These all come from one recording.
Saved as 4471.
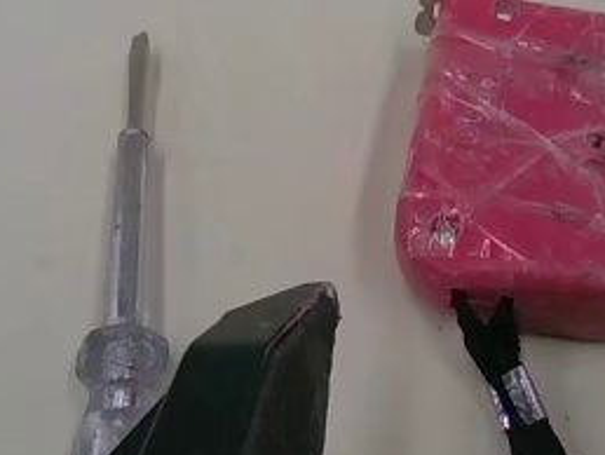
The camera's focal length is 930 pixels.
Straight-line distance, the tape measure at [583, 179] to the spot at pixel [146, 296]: 8 cm.
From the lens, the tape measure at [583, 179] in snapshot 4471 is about 14 cm away.
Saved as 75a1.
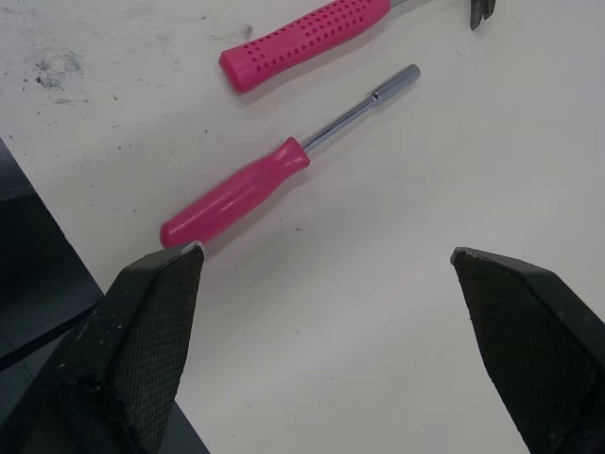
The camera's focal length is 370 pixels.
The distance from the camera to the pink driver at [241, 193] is 19 cm.
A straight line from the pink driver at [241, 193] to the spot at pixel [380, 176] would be 8 cm long.
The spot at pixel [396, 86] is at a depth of 22 cm.
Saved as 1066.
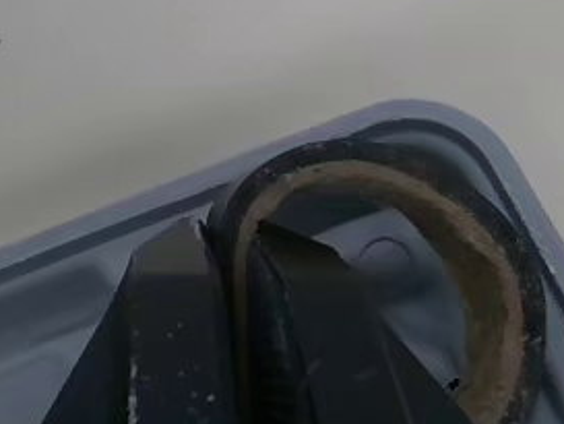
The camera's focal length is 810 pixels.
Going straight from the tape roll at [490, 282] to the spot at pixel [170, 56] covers 8 cm.
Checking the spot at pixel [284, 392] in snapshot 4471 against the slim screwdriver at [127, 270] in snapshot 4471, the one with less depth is the spot at pixel [284, 392] in snapshot 4471.
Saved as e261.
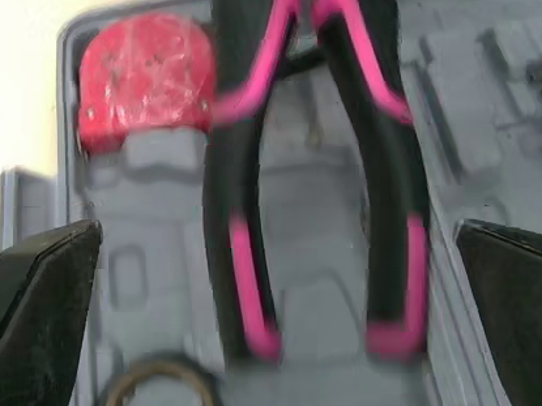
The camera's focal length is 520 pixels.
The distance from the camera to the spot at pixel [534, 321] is 8 cm.
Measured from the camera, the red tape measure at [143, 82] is 20 cm away.
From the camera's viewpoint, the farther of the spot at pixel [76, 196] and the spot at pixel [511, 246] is the spot at pixel [76, 196].
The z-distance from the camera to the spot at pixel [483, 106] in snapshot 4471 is 15 cm.
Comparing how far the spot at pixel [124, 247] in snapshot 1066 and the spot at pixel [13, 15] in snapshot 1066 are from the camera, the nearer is the spot at pixel [124, 247] in snapshot 1066.
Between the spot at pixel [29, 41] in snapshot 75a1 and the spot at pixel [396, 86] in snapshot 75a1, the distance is 19 cm.
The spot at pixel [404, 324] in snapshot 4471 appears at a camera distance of 15 cm.
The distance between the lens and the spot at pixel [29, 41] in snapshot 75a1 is 18 cm.
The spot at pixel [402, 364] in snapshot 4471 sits 15 cm from the camera.
